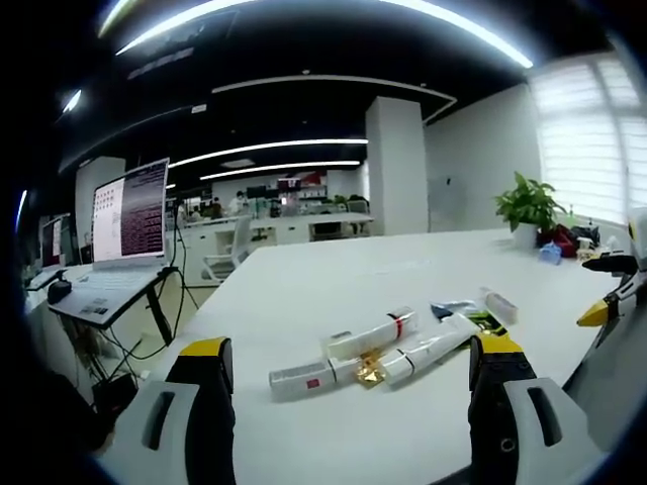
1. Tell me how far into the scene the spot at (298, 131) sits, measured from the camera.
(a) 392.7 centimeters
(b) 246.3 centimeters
(a)
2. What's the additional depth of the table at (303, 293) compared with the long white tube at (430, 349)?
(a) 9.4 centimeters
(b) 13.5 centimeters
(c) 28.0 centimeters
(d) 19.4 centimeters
(c)
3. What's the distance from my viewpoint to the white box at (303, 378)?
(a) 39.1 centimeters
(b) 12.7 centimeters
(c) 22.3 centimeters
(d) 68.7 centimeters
(c)
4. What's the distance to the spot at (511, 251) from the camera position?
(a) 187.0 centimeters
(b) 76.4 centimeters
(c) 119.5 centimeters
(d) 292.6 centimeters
(b)
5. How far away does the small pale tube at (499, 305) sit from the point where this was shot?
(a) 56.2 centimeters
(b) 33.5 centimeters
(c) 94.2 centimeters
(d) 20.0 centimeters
(b)
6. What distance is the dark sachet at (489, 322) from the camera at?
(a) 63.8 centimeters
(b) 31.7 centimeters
(b)
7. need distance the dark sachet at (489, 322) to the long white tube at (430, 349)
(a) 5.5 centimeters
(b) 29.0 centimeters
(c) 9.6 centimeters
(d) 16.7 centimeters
(d)
